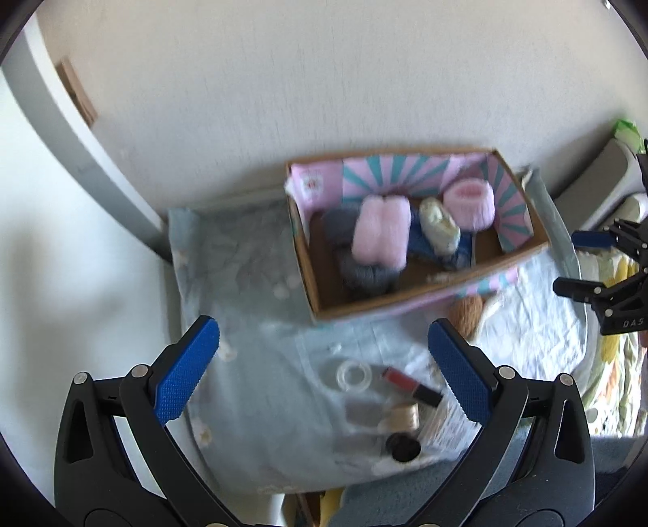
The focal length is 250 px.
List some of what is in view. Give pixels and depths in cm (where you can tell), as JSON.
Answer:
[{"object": "small beige-capped bottle", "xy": [403, 418], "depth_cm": 23.9}, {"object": "textured wall", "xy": [324, 81], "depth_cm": 19.7}, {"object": "clear ring", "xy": [353, 376]}, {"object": "pale floral cloth", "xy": [251, 292], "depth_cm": 31.4}, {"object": "black round cap", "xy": [403, 448], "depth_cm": 22.7}, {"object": "cardboard box", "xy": [405, 302], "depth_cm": 21.5}]

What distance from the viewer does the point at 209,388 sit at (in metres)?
0.27

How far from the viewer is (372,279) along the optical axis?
0.833ft

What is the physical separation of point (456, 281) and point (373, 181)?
168mm

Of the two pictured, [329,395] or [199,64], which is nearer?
[199,64]

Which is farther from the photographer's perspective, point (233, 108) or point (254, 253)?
point (254, 253)

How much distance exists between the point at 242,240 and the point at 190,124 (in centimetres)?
18.1

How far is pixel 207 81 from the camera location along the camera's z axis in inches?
6.55

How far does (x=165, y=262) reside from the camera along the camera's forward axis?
0.968 feet

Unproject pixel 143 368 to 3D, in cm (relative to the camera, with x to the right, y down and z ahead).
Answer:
(-6.7, 4.2, 6.7)

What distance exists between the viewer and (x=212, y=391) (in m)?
0.26

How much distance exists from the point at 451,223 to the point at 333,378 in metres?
0.24

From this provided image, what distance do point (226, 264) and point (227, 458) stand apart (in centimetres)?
28.2

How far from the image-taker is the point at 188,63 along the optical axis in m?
0.14

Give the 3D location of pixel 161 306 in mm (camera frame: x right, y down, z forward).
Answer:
(-217, 69, 276)

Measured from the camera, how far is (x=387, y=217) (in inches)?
9.47

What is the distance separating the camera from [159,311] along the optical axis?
271 millimetres

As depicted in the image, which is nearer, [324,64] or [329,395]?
[324,64]
